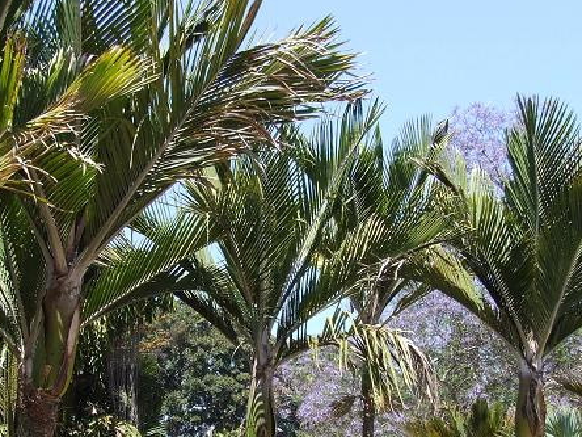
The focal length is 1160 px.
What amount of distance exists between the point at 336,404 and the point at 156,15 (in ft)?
20.9

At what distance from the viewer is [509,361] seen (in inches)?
980

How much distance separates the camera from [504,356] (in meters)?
24.8

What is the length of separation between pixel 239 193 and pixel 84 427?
13.8 feet

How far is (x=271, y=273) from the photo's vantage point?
11.8 m

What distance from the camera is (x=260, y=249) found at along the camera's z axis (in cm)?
1172

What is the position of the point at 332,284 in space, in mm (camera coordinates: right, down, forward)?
(426, 684, 12135)

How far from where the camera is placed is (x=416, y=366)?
11790mm

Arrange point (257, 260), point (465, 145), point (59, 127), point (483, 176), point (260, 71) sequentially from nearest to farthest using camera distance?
point (59, 127) < point (260, 71) < point (257, 260) < point (483, 176) < point (465, 145)

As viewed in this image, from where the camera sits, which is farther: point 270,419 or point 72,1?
point 270,419

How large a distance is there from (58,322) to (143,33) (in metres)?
2.43

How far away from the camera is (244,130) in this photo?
921 centimetres

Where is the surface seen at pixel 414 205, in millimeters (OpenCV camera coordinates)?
(1372, -137, 13190)

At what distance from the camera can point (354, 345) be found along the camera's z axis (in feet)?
39.1

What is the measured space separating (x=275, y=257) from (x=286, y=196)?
65 centimetres

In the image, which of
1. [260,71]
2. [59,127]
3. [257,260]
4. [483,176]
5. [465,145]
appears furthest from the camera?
[465,145]

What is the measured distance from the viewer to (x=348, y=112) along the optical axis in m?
12.3

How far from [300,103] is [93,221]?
192 centimetres

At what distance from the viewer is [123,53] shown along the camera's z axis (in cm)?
794

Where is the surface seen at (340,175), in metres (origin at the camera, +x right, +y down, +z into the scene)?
(0.51, -0.45, 12.32)

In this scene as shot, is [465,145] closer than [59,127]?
No

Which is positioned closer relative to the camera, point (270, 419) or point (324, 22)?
point (324, 22)

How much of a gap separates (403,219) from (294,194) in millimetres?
1535
